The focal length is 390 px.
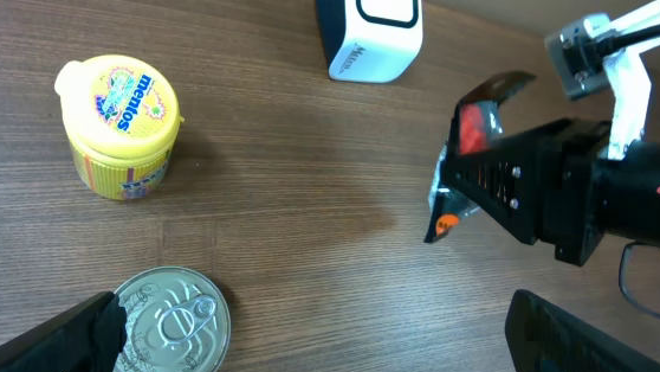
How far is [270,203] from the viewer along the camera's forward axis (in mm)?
310

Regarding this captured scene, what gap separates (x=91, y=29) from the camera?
28.2 cm

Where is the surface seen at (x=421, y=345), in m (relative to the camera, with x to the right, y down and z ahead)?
(0.079, 0.138, 0.337)

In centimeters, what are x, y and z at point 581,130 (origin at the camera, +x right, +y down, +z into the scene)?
(14.9, -3.3, 23.0)

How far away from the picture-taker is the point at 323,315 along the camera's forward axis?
0.993 ft

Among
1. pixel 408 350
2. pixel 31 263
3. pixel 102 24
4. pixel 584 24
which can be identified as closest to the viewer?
pixel 584 24

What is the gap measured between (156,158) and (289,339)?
0.165m

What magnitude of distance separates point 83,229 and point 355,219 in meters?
0.209

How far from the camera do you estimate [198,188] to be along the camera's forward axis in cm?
28.6

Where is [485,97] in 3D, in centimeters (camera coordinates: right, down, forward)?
(10.9, -6.2, 26.9)

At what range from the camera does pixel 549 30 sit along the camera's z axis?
0.602m

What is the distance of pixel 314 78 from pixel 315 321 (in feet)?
0.720

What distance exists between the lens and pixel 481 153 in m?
0.255

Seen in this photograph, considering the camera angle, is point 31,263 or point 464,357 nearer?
point 31,263

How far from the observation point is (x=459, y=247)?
1.284ft

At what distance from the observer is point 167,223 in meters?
0.268

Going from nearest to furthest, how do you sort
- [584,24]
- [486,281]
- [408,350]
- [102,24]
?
[584,24] → [102,24] → [408,350] → [486,281]

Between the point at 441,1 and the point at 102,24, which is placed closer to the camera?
the point at 102,24

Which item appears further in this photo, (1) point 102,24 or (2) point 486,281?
(2) point 486,281

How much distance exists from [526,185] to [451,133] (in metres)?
0.071

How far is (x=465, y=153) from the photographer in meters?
0.272

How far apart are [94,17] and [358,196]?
0.261 m

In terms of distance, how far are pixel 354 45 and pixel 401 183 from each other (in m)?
0.137
